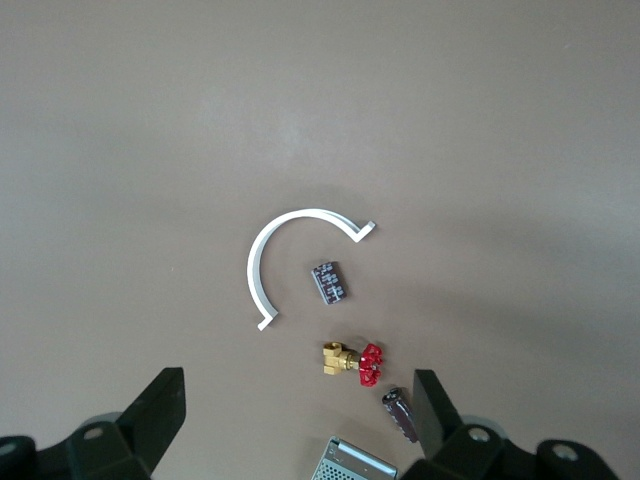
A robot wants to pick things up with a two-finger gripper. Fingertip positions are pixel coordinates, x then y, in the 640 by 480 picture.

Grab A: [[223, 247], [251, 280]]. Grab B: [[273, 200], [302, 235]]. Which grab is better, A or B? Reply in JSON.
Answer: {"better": "B", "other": "finger_hits_object"}

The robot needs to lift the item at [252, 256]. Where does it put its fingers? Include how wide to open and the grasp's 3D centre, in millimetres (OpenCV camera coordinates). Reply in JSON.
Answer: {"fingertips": [[264, 219], [280, 237]], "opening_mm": 31, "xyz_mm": [-64, -20, 496]}

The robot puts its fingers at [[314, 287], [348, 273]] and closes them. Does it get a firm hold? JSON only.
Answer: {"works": true}

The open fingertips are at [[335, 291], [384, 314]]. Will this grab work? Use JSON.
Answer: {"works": false, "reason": "finger_hits_object"}

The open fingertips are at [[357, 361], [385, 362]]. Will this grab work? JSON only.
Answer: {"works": true}

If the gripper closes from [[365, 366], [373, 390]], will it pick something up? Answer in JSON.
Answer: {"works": false, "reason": "finger_hits_object"}

